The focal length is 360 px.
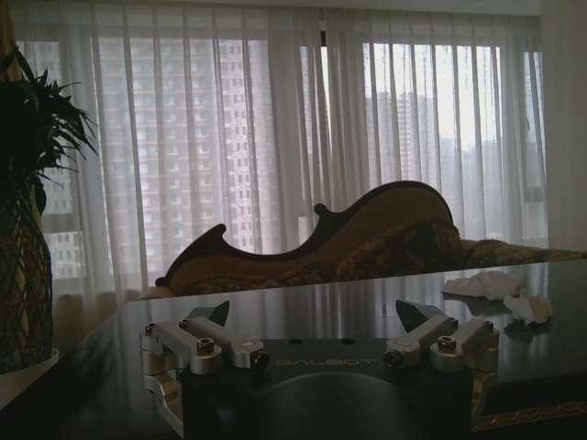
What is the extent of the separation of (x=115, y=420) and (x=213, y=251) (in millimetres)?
1618

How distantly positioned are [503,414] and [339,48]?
107.14 inches

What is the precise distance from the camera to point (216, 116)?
2.439 meters

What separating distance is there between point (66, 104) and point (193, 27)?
1.141 m

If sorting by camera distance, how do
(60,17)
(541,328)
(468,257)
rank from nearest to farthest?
(541,328) < (468,257) < (60,17)

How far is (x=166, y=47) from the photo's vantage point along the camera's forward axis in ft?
7.780

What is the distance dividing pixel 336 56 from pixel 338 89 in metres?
0.238

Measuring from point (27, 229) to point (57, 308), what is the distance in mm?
925

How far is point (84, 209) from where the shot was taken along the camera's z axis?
2340 millimetres

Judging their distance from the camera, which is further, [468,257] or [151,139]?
[151,139]

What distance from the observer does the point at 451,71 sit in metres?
2.760

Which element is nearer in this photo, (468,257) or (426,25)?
(468,257)

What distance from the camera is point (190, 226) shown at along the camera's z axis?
2429 millimetres

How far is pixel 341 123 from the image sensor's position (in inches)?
103.16

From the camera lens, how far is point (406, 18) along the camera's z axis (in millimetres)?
2684

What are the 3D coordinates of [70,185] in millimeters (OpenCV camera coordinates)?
(-1453, -248, 2324)

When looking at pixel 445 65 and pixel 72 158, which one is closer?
pixel 72 158

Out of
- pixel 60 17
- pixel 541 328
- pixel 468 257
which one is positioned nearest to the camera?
pixel 541 328

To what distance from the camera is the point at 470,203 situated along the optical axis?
281.1cm

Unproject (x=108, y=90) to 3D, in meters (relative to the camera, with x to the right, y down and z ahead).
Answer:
(-1.203, -0.867, 2.324)

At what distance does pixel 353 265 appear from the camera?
1.745m

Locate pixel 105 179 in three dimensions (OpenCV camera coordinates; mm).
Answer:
(-1226, -291, 2338)

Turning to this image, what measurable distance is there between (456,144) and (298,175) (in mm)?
1274
